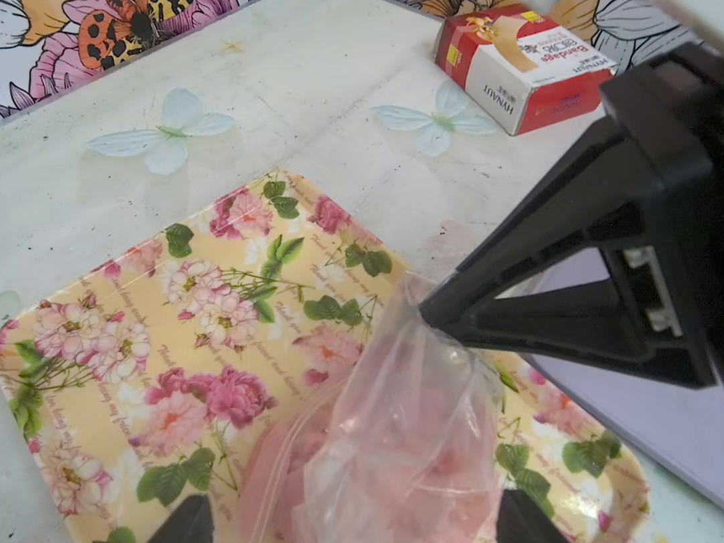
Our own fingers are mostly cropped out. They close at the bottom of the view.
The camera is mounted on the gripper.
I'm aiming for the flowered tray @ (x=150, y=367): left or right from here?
left
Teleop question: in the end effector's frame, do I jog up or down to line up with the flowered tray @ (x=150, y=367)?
down
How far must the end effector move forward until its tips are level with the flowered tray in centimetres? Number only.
13.9
